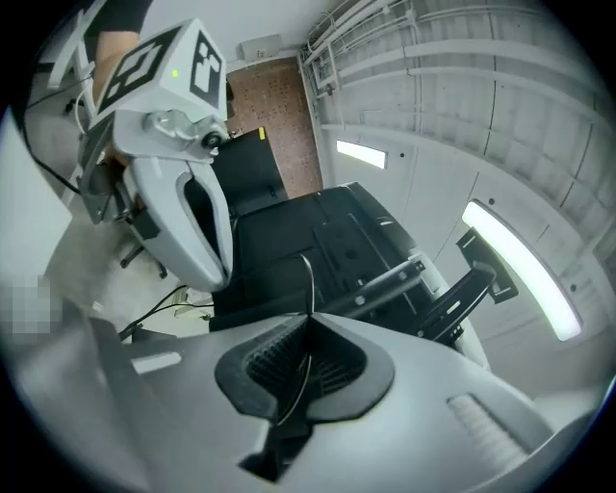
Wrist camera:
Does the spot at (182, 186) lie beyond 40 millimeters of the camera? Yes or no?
yes
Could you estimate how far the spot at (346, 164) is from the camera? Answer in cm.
The depth is 276.3 centimeters.
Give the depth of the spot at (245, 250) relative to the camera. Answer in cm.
It's roughly 45.4 centimeters from the lens.
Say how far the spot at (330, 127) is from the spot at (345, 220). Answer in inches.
Close to 120.1 inches.
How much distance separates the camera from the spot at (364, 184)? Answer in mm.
2520 millimeters from the camera.
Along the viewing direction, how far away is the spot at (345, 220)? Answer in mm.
Close to 383 millimeters.
